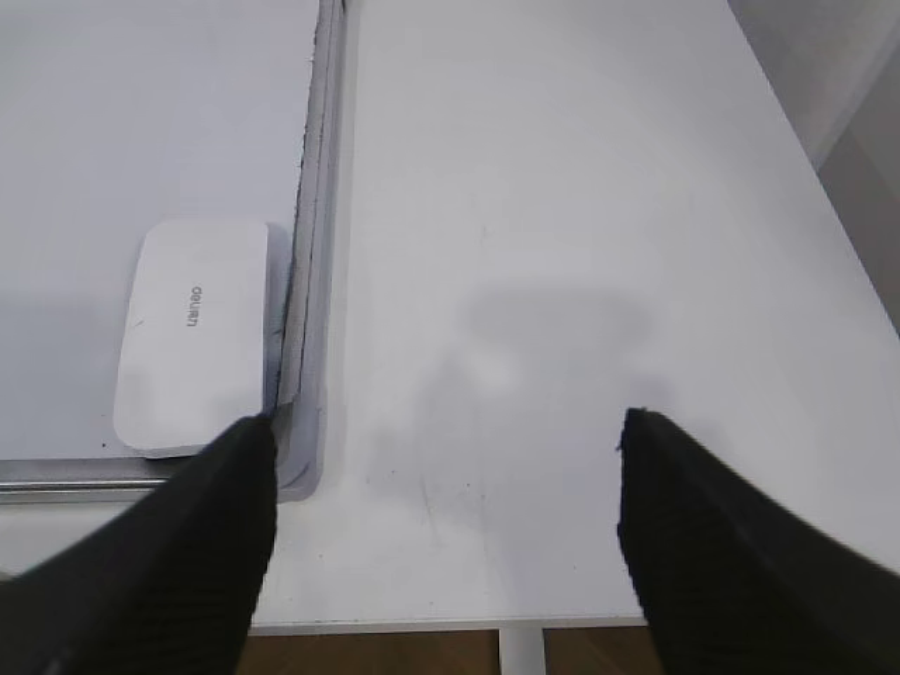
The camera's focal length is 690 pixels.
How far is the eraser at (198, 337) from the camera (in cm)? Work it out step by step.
Actual size ≈ 6.9 cm
Opposite edges: (125, 329), (278, 347)
Size in pixels = sqrt((278 - 125)^2 + (347 - 329)^2) = 154 px
Depth = focal length * actual size / size in pixels = 690 * 6.9 / 154 = 30.9 cm
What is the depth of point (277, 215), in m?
0.400
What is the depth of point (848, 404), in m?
0.357
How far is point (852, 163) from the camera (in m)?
0.741
